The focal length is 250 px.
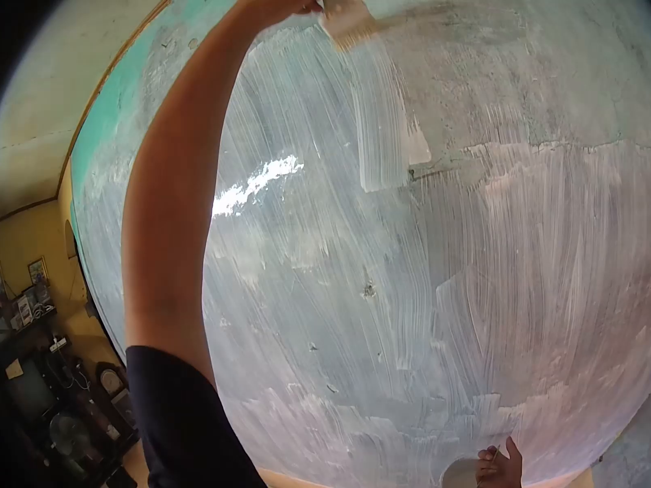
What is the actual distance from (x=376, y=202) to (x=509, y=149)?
0.707 feet

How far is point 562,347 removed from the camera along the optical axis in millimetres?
291

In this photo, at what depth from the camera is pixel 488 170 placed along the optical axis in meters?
0.283

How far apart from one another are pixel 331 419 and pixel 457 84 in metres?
0.771

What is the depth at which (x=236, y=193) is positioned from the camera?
44.7cm

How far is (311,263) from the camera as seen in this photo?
0.427 m

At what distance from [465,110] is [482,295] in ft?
0.928

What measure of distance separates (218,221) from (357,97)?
351 mm

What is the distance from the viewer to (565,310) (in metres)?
0.276

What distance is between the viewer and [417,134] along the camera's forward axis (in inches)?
12.02

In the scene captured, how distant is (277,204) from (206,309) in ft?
1.203

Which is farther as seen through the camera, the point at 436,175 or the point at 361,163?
the point at 361,163

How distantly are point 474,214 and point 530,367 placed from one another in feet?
1.144

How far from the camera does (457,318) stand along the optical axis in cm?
36.0

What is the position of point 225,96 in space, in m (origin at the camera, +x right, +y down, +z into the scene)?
(-0.095, -0.133, 0.186)

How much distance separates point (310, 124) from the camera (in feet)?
1.174

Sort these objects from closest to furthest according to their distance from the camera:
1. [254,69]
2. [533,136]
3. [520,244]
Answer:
[533,136] → [520,244] → [254,69]

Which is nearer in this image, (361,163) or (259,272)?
(361,163)

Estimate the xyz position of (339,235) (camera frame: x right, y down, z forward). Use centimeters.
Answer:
(2.3, -1.3, 39.4)

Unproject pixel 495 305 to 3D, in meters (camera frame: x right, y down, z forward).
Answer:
(0.273, 0.099, 0.329)

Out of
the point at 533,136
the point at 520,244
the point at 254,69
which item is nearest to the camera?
the point at 533,136

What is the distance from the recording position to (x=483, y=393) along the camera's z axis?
14.87 inches

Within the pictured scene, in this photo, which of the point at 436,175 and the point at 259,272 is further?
the point at 259,272
